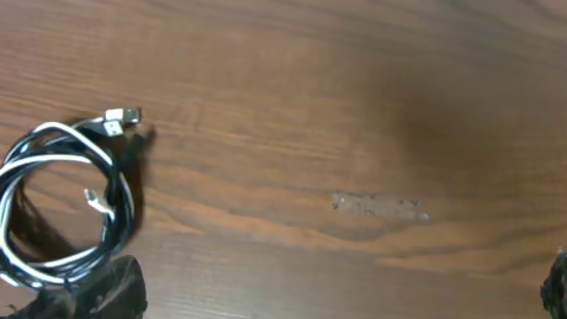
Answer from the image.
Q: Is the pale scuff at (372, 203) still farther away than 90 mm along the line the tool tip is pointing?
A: yep
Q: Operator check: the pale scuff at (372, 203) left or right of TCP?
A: right
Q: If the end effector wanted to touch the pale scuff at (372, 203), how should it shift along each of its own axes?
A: 27 mm to the right, then 107 mm down, then 215 mm forward
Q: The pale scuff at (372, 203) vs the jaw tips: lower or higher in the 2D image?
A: higher
